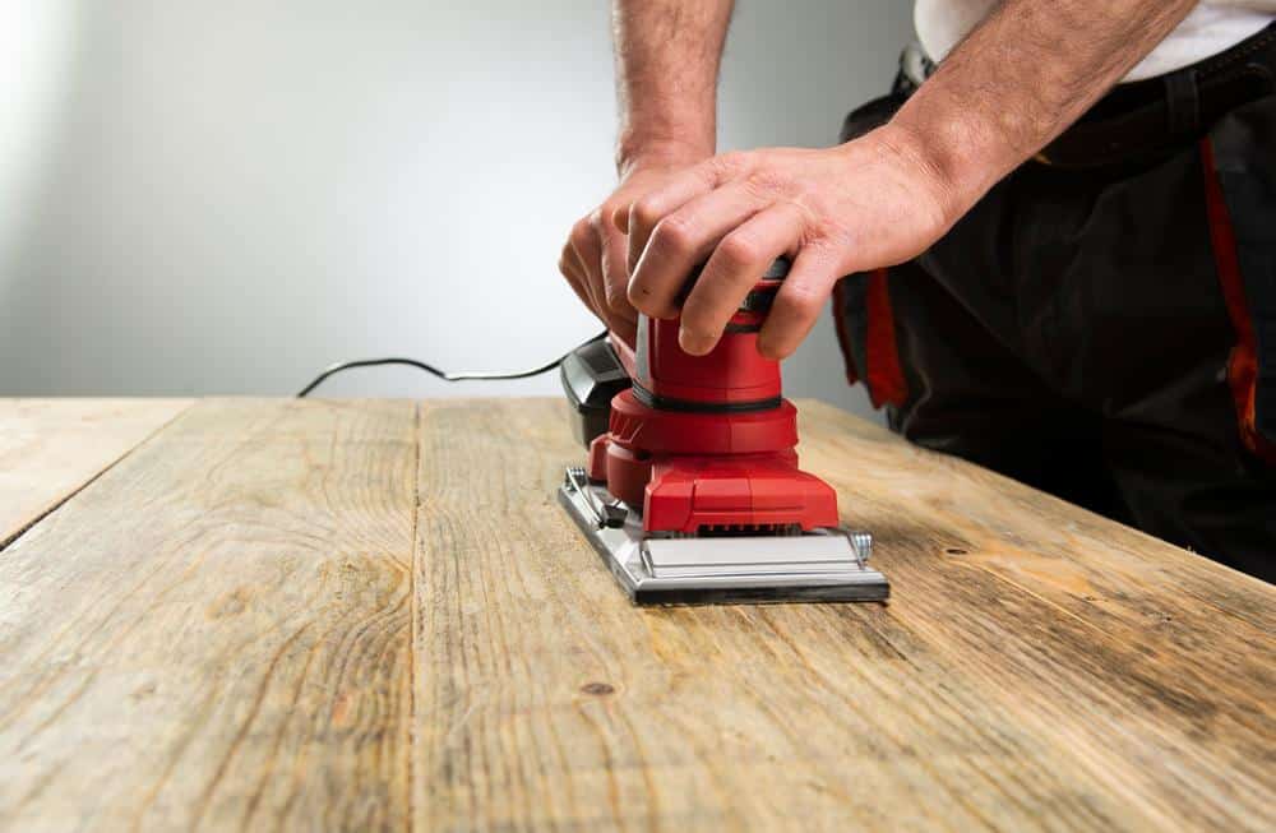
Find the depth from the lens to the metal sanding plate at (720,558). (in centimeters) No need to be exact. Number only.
82
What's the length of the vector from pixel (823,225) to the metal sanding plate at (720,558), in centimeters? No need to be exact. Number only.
16
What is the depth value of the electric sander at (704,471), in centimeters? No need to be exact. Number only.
87
